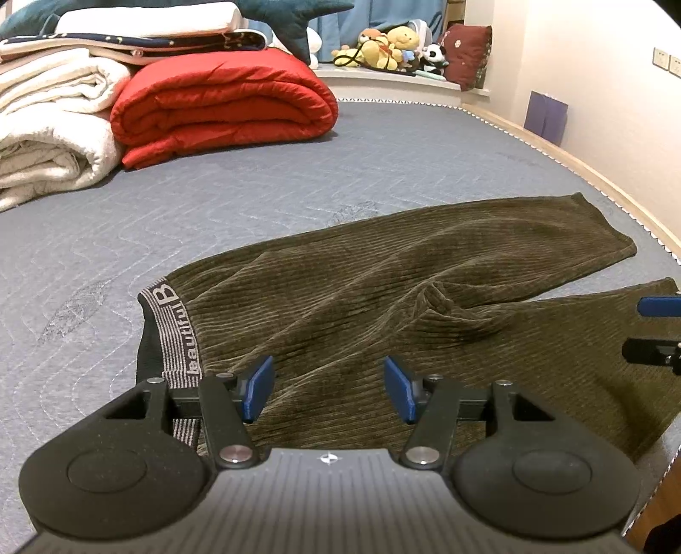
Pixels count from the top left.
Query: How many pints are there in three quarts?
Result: There are six pints in three quarts.
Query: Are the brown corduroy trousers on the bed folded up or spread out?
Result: Spread out
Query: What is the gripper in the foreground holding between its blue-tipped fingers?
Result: Nothing
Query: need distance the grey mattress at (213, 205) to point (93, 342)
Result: 31 centimeters
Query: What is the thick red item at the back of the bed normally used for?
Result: It is normally used to keep someone warm in bed.
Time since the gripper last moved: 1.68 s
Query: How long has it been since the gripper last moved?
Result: It has been 1.68 s since the gripper last moved.
